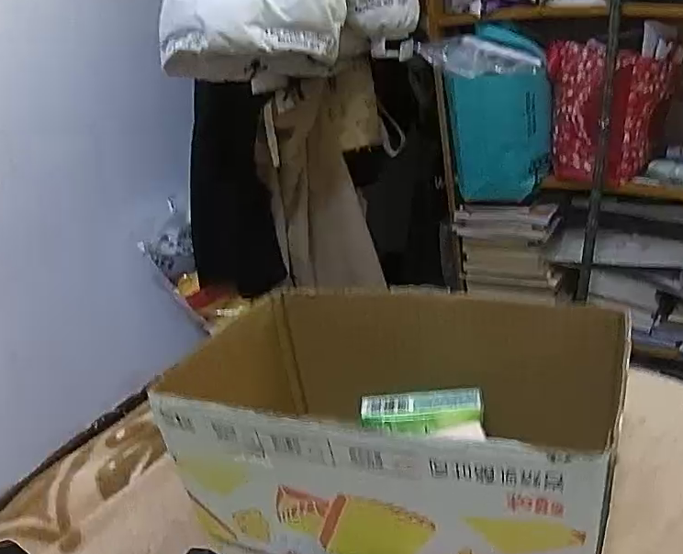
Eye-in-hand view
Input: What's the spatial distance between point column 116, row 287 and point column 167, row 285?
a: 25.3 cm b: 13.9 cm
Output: b
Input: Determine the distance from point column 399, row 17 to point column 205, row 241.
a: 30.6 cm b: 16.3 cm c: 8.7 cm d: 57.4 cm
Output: d
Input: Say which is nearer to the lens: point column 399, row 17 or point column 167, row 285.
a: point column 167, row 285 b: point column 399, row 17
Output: b
